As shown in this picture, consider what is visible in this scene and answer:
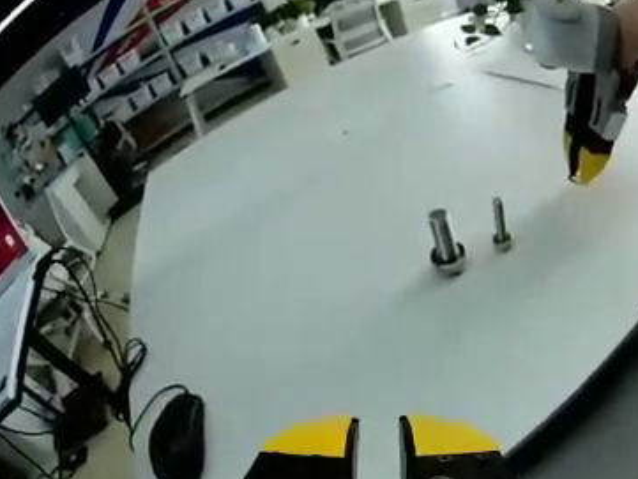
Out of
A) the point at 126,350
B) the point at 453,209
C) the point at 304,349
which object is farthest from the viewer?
the point at 126,350

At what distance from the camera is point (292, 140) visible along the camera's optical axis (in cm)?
79.0

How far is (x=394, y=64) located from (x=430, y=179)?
628 mm

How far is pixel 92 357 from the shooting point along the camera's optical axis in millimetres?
2005

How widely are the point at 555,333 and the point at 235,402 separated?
308 mm

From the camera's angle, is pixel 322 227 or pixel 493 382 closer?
pixel 493 382

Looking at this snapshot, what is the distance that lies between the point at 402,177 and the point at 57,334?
101.49 inches

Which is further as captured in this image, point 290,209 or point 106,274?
point 106,274

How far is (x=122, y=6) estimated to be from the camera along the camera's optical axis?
13.497 feet

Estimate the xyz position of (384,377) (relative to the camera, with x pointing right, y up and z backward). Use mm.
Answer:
(54, -119, -304)

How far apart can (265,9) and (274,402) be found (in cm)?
529.4

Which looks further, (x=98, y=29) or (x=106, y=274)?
(x=98, y=29)

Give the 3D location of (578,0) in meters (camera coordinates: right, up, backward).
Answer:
(0.191, 0.190, -0.193)

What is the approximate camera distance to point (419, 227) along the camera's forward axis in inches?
16.63

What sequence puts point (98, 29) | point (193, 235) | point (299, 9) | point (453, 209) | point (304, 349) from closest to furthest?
point (304, 349) → point (453, 209) → point (193, 235) → point (299, 9) → point (98, 29)

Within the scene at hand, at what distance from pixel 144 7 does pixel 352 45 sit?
3.54 metres

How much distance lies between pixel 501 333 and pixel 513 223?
139 mm

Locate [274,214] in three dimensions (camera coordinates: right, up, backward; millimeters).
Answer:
(-69, 38, -583)

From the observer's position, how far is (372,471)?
24.6 centimetres

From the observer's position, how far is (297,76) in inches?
113.40

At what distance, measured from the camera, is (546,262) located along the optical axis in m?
0.31

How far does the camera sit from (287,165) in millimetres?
706

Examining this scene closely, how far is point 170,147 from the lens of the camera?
4459 mm
